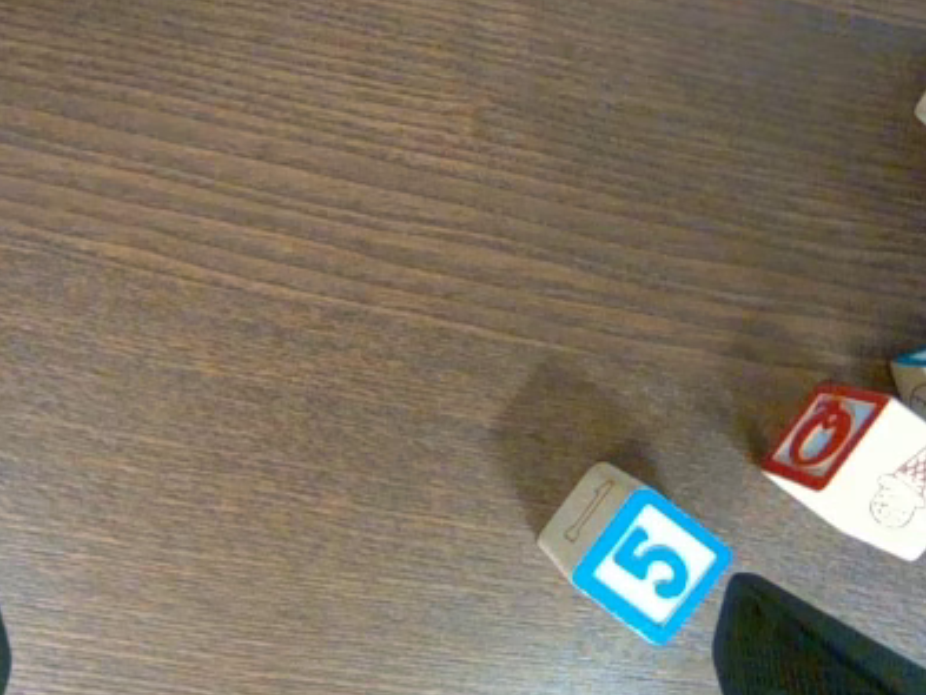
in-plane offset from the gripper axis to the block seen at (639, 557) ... 6.7 centimeters to the right, 5.4 centimeters down
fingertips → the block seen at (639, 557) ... 11.3 centimeters
